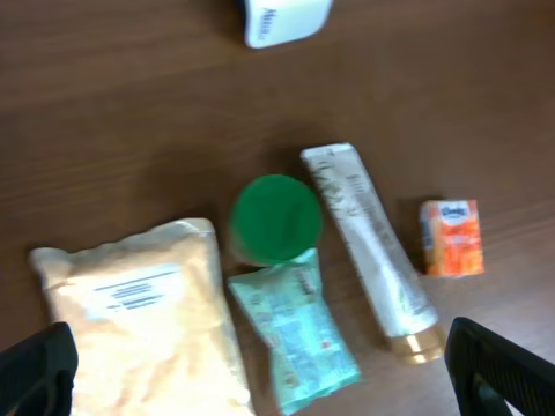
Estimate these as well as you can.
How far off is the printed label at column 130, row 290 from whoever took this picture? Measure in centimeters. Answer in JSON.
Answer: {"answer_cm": 30.3}
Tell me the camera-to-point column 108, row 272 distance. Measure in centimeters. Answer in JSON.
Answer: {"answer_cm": 30.1}
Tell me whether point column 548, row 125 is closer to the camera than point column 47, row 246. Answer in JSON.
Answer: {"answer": false}
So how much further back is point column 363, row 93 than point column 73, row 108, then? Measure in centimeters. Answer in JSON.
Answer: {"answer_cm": 7.4}
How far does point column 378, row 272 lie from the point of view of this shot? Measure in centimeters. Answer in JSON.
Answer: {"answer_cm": 33.4}
